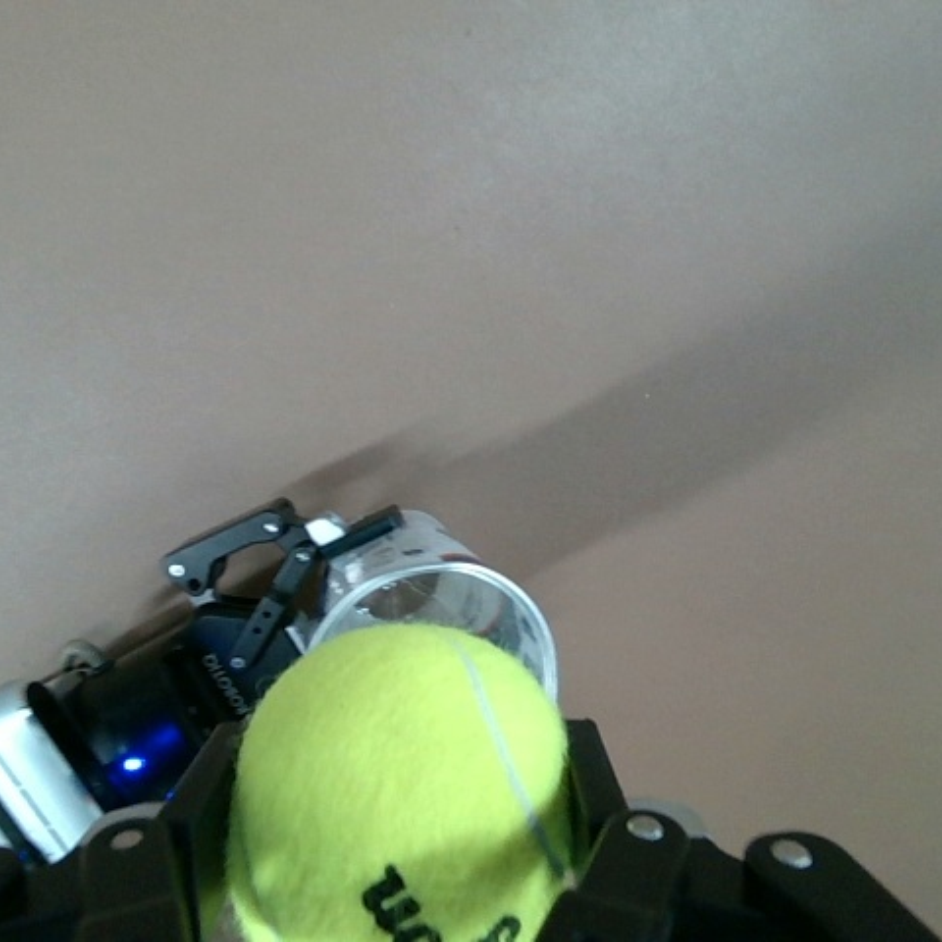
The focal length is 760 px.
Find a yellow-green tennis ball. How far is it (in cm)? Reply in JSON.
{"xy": [401, 805], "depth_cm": 11.5}
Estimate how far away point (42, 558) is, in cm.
42.3
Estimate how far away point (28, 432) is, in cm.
40.8
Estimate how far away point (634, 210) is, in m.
0.395
